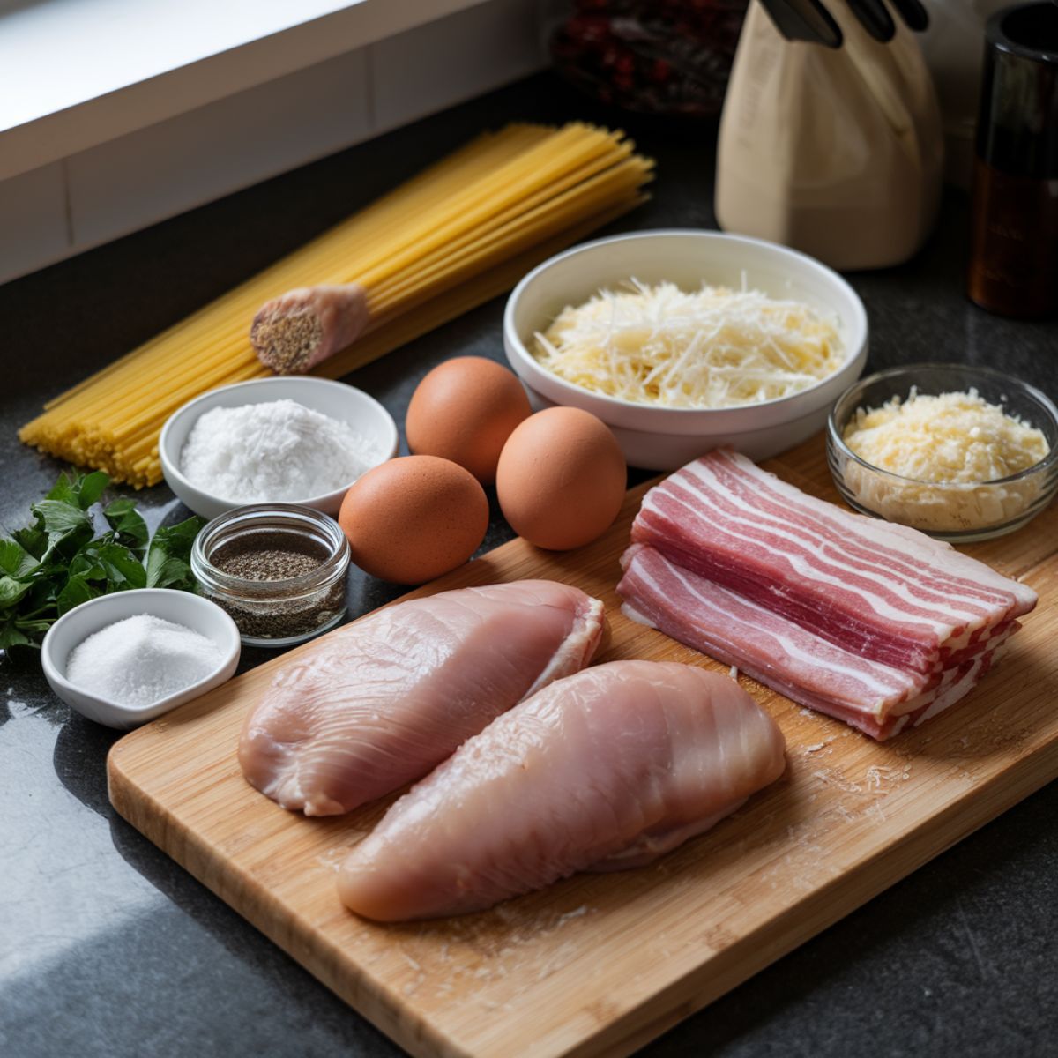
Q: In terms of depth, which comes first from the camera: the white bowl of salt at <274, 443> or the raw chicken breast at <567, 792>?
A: raw chicken breast
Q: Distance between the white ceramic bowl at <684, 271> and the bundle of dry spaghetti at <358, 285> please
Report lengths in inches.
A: 5.4
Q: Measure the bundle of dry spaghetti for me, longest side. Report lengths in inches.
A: 11.0
